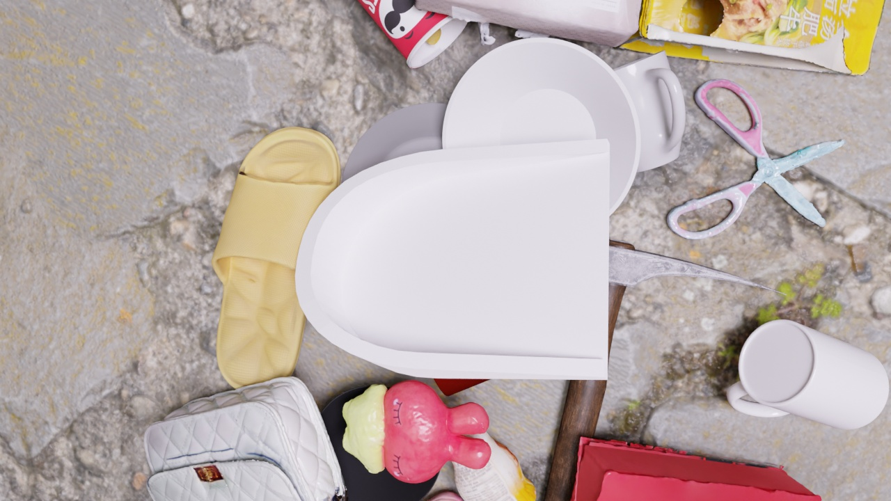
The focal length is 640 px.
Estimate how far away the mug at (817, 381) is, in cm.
55.9
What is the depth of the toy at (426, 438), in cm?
55.9
